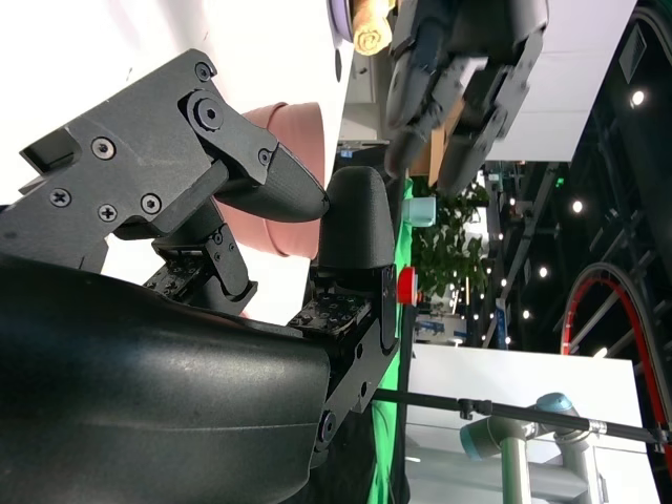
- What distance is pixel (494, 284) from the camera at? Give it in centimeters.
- Approximately 484.8 centimeters
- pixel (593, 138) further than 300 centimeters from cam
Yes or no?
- Yes
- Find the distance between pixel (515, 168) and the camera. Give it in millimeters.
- Approximately 4571 millimeters
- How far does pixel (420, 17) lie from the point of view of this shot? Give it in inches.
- Approximately 10.0 inches
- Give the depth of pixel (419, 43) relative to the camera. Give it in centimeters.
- Approximately 25.6 centimeters
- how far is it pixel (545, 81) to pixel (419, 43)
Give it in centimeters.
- Approximately 227.3 centimeters
